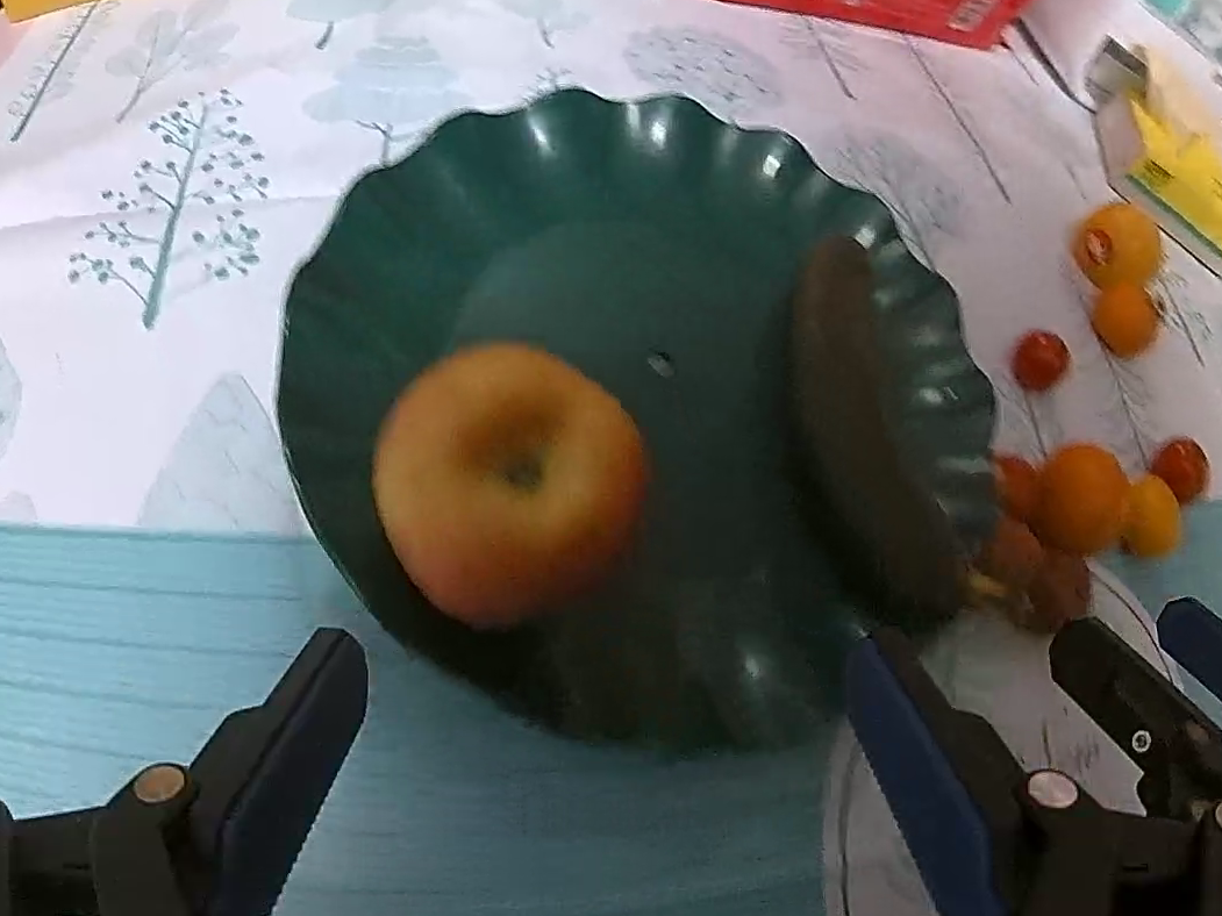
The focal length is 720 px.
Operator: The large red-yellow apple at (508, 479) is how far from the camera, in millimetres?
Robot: approximately 157 millimetres
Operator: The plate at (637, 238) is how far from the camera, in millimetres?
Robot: approximately 261 millimetres
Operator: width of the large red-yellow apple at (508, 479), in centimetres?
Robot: approximately 6.3 centimetres
